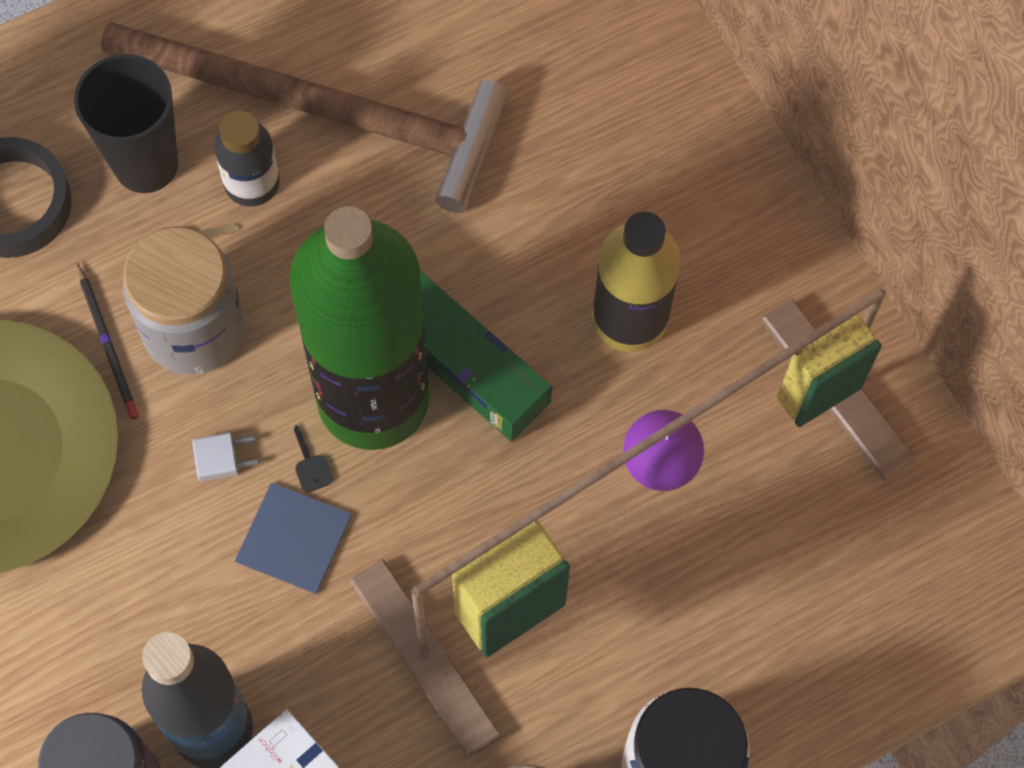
From the viewpoint of this shot, is the cup @ (130, 110) under 7.6 ft away?
A: No B: Yes
Answer: B: Yes
is the ball @ (665, 454) further away than 2 ft from cam
A: Yes B: No
Answer: A: Yes
How far is the key @ (311, 467) from me, looking through this camera?
A: 3 ft B: 5 ft
Answer: B: 5 ft
From where this photo was taken, how far away is the sponge @ (828, 371)?
A: 12 ft B: 5 ft C: 7 ft
Answer: B: 5 ft
i need the depth for the point at (772, 363)
A: 3 ft B: 5 ft
Answer: B: 5 ft
I'm trying to tell which is farther from the camera, the point at (265, 93) or the point at (67, 763).
A: the point at (67, 763) B: the point at (265, 93)
Answer: B: the point at (265, 93)
If you stretched a string from the cup @ (130, 110) straight to the sponge @ (828, 371), how long would it be?
A: 3 ft B: 2 ft
Answer: B: 2 ft
In this picture, how far from the camera is the point at (91, 228)?
A: 11 ft B: 5 ft
Answer: B: 5 ft
